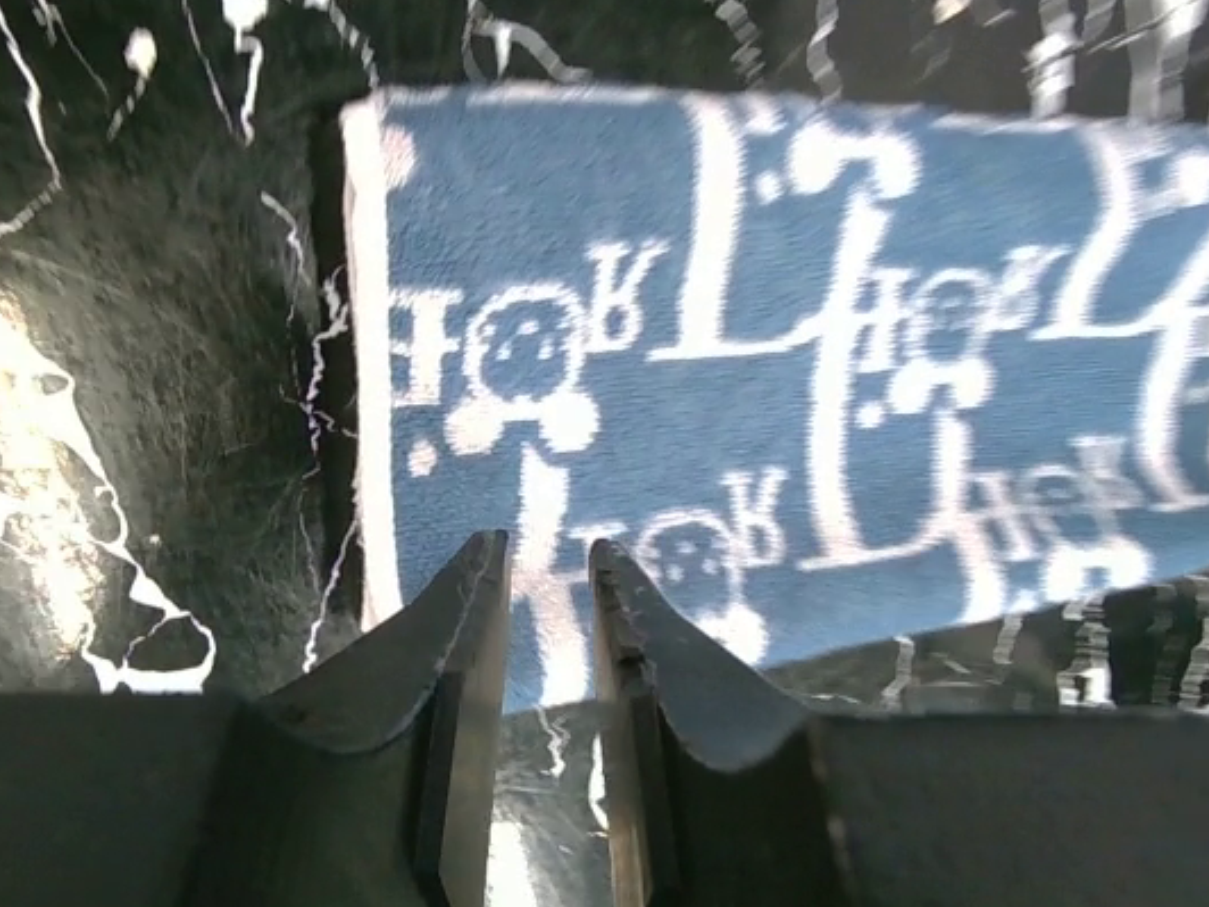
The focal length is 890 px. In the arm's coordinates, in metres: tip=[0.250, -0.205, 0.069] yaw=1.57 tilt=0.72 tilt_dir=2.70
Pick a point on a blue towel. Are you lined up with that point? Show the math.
Blue towel: pixel (882, 371)
Spot straight below the gripper: (484, 501)
Error right in the picture ≈ 0.100 m
Error up in the picture ≈ 0.024 m
Picture right, in the arm's axes = (cos(yaw), sin(yaw)) = (cos(1.57), sin(1.57)) = (0.001, 1.000)
Picture up, in the arm's axes = (-sin(yaw), cos(yaw)) = (-1.000, 0.001)
Move = error right × picture right + error up × picture up = 0.100 × (0.001, 1.000) + 0.024 × (-1.000, 0.001) = (-0.024, 0.100) m
Target = tip + move = (0.250, -0.205) + (-0.024, 0.100) = (0.226, -0.105) m
Length of the move = √((-0.024)² + 0.100²) = 0.103 m
Lined up (within 0.02 m)? 0.103 ≥ 0.02, so no
